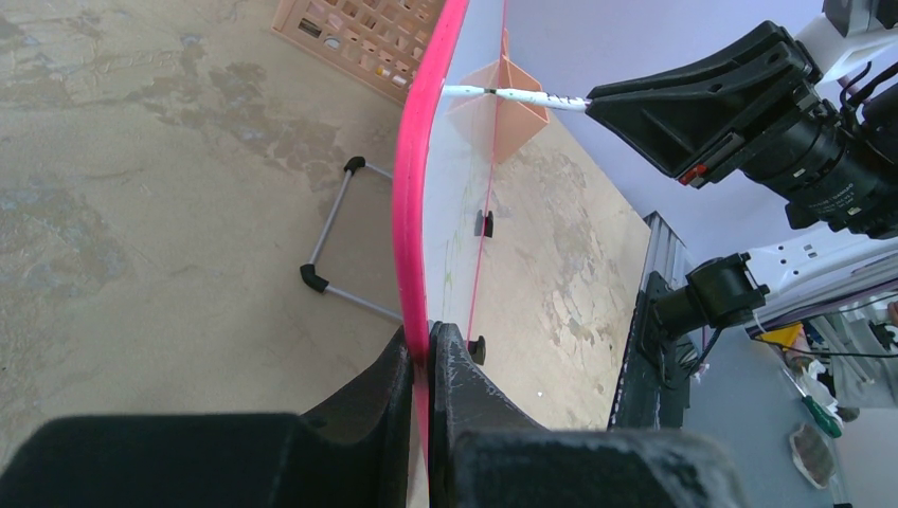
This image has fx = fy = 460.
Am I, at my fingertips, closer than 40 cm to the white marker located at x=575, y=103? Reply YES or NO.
YES

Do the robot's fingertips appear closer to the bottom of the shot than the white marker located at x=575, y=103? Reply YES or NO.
YES

